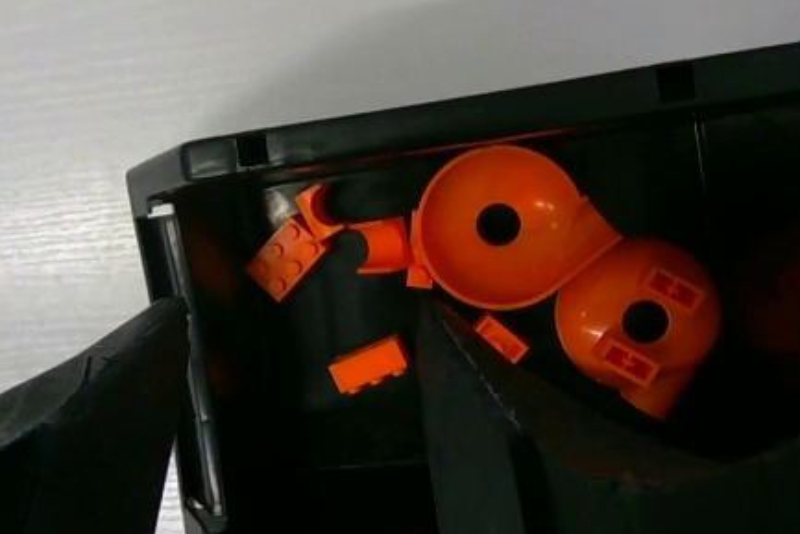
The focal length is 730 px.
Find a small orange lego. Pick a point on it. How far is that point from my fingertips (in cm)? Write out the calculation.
Where the fingertips would meet: pixel (299, 317), depth ≈ 14.9 cm
Small orange lego: pixel (313, 198), depth ≈ 22.5 cm
Ahead = object depth − fingertip depth = 22.5 − 14.9 = 7.6 cm
Right of the fingertips ≈ 0.2 cm
Down from the fingertips ≈ -2.7 cm
Total distance = √(ahead² + right² + down²) = √(7.6² + 0.2² + (-2.7)²) = 8.1 cm
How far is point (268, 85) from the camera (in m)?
0.240
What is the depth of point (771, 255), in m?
0.185
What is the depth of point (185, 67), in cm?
24.5
